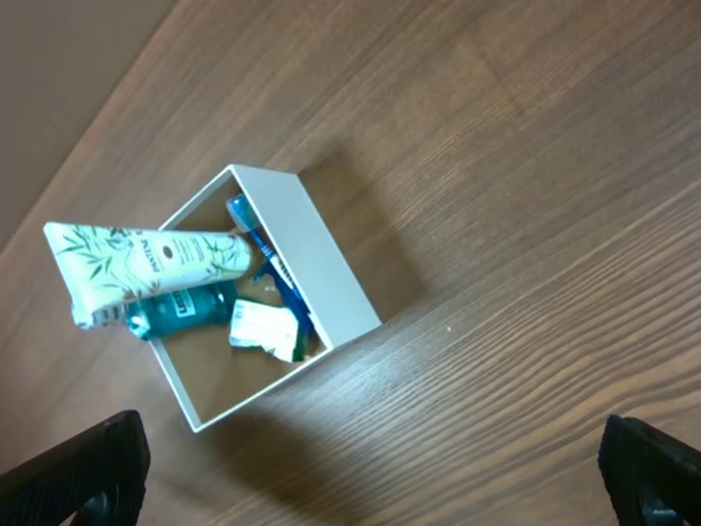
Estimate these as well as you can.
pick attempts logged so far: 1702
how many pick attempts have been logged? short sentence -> 1702 pick attempts have been logged so far.
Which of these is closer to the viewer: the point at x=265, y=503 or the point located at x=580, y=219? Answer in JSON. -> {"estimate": "point located at x=580, y=219"}
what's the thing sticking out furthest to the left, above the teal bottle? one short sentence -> It's a white squeeze tube with a green leaf pattern.
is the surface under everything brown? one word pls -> Yes
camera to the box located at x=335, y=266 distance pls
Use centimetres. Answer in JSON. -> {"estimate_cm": 46.3}
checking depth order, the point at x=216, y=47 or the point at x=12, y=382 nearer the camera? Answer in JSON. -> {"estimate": "point at x=216, y=47"}
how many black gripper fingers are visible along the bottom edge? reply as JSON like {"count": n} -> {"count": 2}
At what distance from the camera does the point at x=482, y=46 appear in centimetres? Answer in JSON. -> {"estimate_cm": 41.1}
